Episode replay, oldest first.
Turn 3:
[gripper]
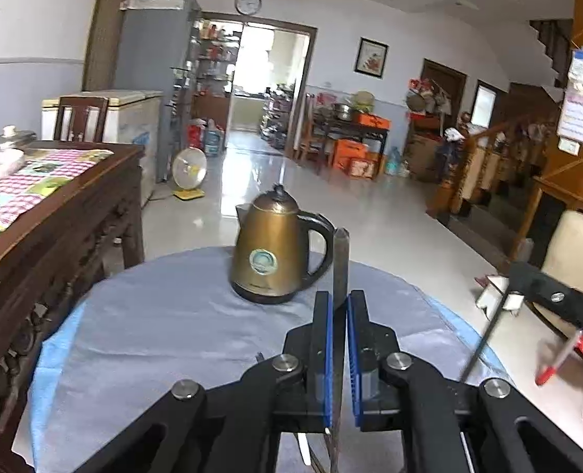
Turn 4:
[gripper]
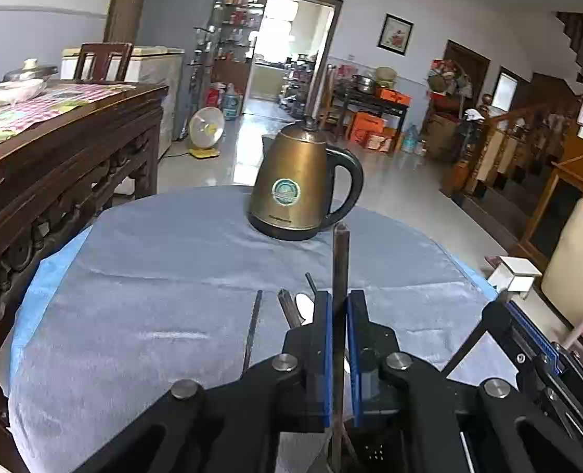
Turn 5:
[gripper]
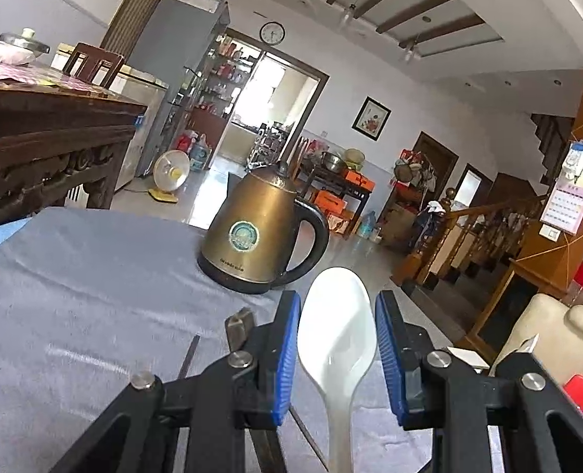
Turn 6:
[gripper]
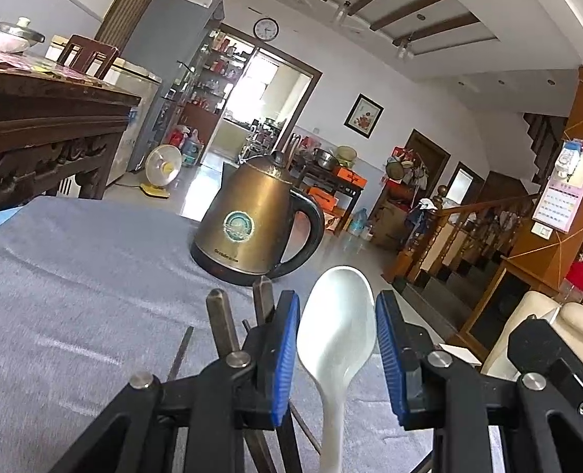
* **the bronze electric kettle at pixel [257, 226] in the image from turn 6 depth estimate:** 0.5 metres
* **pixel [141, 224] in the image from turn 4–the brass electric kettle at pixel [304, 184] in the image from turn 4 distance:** 0.3 metres
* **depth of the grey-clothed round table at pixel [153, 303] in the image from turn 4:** 0.4 metres
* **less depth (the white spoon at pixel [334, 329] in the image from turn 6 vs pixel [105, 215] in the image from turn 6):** the white spoon at pixel [334, 329] in the image from turn 6
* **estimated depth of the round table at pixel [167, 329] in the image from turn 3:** 0.5 metres
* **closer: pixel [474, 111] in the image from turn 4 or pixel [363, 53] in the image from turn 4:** pixel [474, 111] in the image from turn 4
